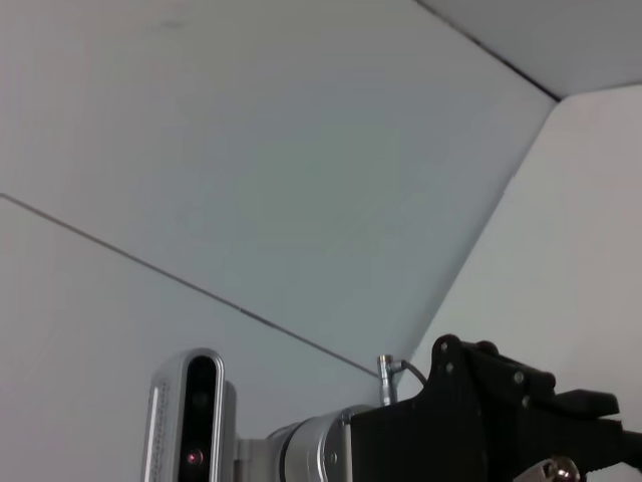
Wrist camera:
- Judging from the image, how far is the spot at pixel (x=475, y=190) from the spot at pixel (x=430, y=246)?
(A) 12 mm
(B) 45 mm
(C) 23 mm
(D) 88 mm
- D
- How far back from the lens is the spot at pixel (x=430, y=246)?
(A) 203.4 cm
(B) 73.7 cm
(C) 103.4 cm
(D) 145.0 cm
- B
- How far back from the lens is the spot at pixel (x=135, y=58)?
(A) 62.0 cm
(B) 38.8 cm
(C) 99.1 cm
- A
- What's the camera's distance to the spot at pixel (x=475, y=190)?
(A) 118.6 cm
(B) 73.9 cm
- B
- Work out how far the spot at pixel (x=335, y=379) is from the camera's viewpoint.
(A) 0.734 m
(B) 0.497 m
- A
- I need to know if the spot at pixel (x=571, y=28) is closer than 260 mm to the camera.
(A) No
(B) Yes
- A
